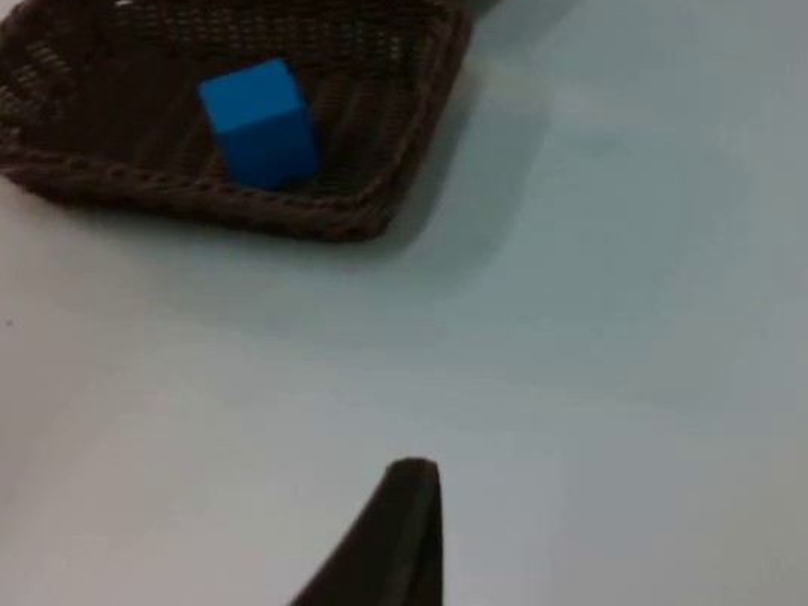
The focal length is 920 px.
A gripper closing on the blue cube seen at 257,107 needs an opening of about 51 mm.
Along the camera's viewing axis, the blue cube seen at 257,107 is 515 mm out.
